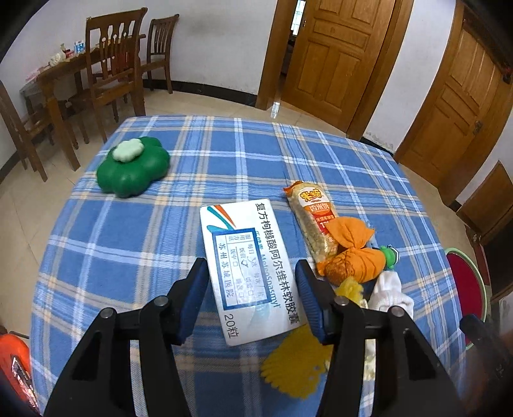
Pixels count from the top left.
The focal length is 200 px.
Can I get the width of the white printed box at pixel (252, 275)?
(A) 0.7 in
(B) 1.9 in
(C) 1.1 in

(B)

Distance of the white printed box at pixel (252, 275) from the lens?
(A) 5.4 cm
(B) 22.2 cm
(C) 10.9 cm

(C)

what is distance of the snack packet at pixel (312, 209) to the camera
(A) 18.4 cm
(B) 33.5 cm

(A)

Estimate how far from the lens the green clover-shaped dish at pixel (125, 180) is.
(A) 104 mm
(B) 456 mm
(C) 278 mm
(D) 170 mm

(D)

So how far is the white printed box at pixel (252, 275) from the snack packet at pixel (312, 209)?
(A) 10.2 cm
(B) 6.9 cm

(A)

